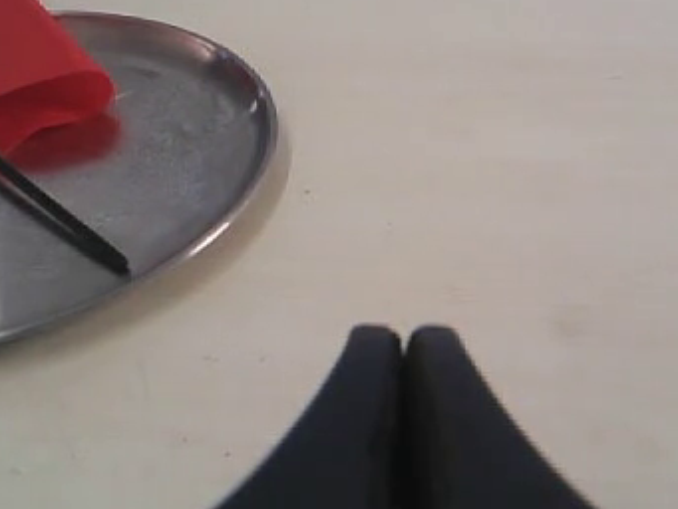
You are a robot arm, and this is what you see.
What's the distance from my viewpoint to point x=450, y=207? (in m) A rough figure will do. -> 0.41
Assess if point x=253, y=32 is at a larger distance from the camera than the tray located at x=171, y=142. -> yes
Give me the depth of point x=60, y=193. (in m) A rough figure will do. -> 0.42
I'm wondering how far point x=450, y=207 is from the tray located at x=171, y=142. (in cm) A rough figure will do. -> 13
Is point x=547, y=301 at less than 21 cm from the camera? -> no
